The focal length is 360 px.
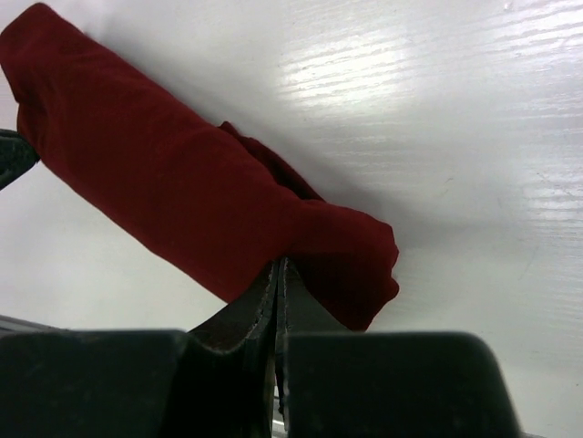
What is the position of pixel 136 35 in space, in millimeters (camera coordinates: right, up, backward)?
(-96, 114, -219)

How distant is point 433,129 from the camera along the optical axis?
167mm

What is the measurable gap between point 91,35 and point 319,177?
0.586 feet

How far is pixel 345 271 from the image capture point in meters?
0.152

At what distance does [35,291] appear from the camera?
0.356 m

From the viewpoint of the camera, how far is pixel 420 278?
0.627 feet

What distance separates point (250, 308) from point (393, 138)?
0.395 ft

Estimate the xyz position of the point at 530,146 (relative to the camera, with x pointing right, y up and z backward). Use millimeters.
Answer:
(102, 32, -154)

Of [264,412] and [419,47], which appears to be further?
[419,47]

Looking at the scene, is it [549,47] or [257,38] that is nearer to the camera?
[549,47]

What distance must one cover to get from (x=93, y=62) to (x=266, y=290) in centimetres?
17.8

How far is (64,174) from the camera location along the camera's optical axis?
0.675 feet

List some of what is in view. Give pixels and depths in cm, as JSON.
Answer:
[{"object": "t-shirt", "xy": [164, 164], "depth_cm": 17.9}]

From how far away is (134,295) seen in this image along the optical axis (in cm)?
29.4

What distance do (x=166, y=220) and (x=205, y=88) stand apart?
0.083 metres

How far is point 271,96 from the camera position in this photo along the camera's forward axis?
19.5 cm

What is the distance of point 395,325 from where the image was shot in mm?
205

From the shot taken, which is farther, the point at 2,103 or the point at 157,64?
the point at 2,103
